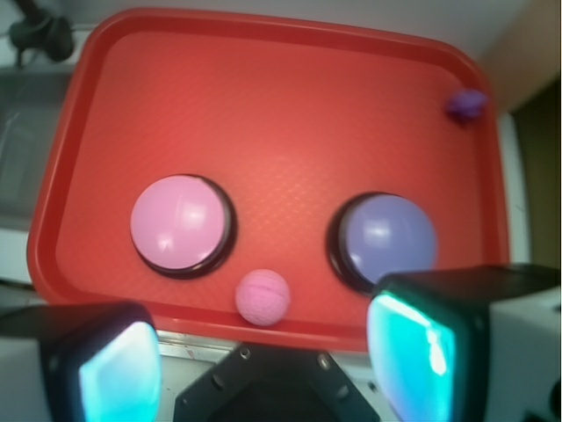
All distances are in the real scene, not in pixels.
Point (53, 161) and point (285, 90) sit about 0.217 m from each other.
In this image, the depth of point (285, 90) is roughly 0.278 m.
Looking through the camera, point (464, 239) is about 0.253 m away.
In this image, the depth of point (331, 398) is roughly 0.205 m.
